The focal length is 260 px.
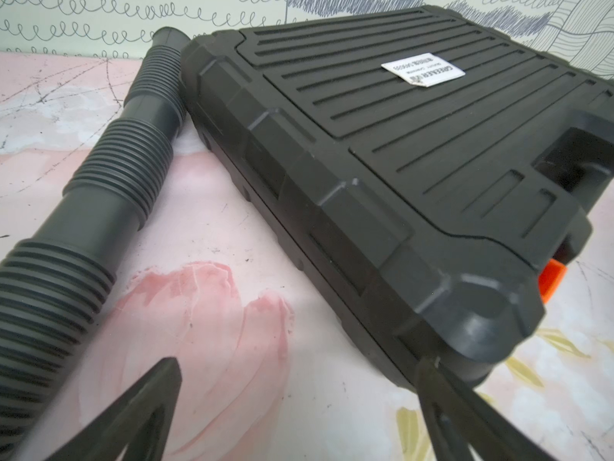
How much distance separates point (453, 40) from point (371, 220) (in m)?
0.28

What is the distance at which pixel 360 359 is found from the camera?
15.6cm

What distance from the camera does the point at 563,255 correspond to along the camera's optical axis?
13.5 cm

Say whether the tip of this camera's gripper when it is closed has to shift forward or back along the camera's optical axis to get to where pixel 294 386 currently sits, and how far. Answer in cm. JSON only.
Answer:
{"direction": "forward", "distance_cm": 4.6}

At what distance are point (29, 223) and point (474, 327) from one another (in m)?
0.26

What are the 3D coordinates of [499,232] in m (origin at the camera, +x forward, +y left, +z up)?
(0.120, -0.087, -0.001)

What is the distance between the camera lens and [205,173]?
0.716ft

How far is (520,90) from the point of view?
22.2cm

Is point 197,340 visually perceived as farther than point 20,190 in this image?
No

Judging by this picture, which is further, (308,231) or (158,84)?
(158,84)

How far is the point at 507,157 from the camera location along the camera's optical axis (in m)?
0.16

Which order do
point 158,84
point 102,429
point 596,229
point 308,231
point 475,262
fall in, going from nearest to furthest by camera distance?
point 102,429 < point 475,262 < point 308,231 < point 158,84 < point 596,229

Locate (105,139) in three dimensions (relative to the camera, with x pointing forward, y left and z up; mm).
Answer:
(169, 137, 58)

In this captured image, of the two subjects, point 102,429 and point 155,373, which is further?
point 155,373

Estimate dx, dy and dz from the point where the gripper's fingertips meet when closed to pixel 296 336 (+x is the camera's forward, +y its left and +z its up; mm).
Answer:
(61, 4, -11)

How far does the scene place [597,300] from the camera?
0.686ft

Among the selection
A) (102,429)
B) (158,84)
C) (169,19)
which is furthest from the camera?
(169,19)

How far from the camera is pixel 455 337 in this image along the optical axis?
9.7cm

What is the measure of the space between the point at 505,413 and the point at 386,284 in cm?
12.1

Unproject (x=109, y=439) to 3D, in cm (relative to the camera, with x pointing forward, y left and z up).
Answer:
(6.2, 4.8, -4.7)

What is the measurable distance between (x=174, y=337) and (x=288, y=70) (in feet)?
0.59

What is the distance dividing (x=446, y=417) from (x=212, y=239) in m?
0.16

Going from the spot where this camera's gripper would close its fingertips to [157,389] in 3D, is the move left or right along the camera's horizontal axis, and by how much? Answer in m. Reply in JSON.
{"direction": "left", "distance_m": 0.044}

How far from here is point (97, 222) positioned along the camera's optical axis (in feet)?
0.46

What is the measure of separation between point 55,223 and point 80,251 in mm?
21

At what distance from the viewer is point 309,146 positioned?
0.14 m

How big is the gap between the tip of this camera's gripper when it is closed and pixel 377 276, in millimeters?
46
